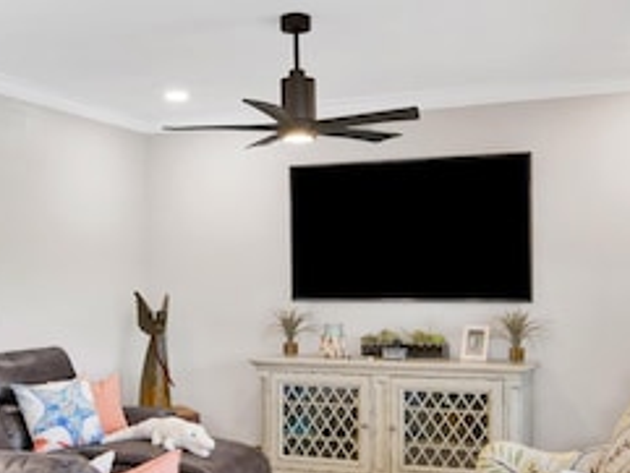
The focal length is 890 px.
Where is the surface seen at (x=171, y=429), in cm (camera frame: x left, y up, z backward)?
(76, -102, -455)

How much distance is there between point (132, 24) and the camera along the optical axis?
4204 mm

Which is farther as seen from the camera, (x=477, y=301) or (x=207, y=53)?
(x=477, y=301)

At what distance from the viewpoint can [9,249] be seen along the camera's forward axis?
5.31 m

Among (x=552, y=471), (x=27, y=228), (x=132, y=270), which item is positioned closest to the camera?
(x=552, y=471)

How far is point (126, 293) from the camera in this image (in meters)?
6.39

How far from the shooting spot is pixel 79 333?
19.3 feet

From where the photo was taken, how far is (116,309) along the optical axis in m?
6.28

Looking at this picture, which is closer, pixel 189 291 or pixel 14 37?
pixel 14 37

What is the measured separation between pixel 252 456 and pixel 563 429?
2038 millimetres

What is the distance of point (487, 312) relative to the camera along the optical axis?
573cm

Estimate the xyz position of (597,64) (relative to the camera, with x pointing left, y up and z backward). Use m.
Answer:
(-1.56, 0.94, -5.08)

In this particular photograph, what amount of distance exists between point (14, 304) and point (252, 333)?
1.74 metres

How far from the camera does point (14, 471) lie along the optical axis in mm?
1975

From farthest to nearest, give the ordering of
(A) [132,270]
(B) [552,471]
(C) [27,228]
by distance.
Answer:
(A) [132,270]
(C) [27,228]
(B) [552,471]

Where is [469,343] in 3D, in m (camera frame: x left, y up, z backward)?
(-0.97, -0.69, -5.64)

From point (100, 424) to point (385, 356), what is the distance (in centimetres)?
186

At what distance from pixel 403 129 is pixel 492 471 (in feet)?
8.48

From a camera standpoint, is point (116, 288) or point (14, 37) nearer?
point (14, 37)

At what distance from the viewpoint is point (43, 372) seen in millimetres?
4971

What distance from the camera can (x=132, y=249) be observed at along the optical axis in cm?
648

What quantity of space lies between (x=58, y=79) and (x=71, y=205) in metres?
0.93

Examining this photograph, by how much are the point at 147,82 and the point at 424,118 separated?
1.82 m
